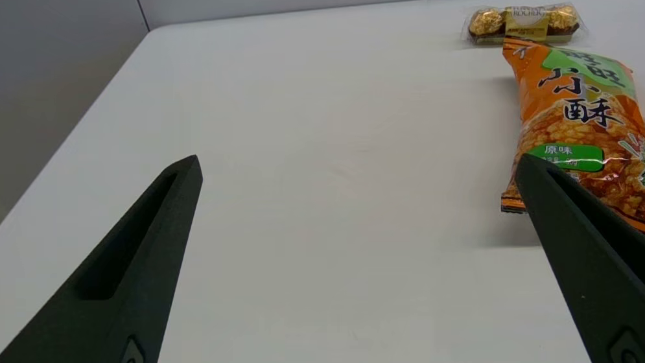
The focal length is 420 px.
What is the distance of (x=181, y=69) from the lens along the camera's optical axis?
48.0 centimetres

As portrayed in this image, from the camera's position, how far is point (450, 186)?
0.29m

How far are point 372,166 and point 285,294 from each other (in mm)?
123

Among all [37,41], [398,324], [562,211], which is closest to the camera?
[562,211]

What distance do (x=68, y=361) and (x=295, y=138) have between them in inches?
11.74

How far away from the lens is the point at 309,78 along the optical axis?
0.43 meters

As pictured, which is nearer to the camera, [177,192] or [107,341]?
[107,341]

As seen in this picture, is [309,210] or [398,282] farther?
[309,210]

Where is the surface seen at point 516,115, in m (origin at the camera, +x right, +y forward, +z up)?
(0.164, 0.348, 0.056)

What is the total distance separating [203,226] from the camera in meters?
0.29

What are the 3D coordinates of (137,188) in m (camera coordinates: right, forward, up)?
(-0.143, 0.327, -0.005)

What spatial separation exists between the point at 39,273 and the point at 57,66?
458 millimetres

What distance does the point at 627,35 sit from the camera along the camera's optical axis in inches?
17.06

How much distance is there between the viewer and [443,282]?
0.768ft

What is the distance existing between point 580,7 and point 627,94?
285 mm

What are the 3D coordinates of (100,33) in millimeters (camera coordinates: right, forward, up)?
(-307, 584, 205)

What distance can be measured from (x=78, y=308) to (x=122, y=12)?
599 millimetres

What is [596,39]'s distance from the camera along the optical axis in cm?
43.5

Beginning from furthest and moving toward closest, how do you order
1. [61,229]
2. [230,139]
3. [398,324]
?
[230,139], [61,229], [398,324]

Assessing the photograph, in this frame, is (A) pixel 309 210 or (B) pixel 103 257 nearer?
(B) pixel 103 257

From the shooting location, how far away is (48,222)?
308 mm

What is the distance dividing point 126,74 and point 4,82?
0.29 m

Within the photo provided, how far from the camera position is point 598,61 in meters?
0.32
